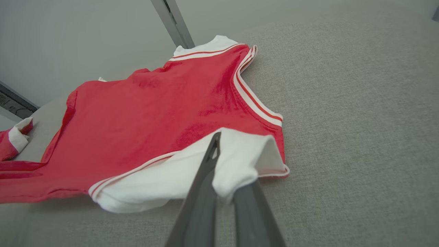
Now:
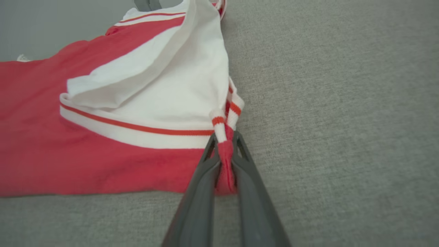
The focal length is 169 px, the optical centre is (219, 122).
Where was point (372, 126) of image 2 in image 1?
[342, 126]
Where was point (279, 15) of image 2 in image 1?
[288, 54]
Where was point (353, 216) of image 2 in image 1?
[328, 173]
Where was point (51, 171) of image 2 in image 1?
[151, 156]
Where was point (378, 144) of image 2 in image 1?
[345, 136]
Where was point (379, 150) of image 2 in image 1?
[345, 139]
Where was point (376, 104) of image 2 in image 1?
[346, 114]
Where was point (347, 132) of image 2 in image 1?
[327, 130]
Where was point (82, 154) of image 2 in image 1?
[169, 146]
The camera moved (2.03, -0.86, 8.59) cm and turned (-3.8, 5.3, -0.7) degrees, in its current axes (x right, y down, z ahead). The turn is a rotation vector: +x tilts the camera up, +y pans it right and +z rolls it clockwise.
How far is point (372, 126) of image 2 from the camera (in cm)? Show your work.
Same point in image 1: (342, 126)
Lens distortion: small
Without the rotation = (342, 126) rotated by (3.8, -5.3, 0.7) degrees = (320, 116)
Disparity in x = 320 - 372 = -52 px
Pixels from centre = 320 - 219 = 101 px
Depth = (focal length * move right - pixels from centre * move ahead) / disparity = (169 * 2.03 - 101 * 8.59) / (-52) = (343.07 - 867.59) / (-52) = -524.52 / (-52) = 10.1 cm
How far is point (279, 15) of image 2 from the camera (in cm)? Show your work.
Same point in image 1: (288, 54)
Lens distortion: small
Without the rotation = (288, 54) rotated by (3.8, -5.3, 0.7) degrees = (273, 44)
Disparity in y = 44 - 15 = 29 px
Pixels from centre = 44 - 122 = -78 px
Depth = (focal length * move down - pixels from centre * move ahead) / disparity = (169 * (-0.86) - (-78) * 8.59) / 29 = (-145.34 - (-670.02)) / 29 = 524.68 / 29 = 18.1 cm
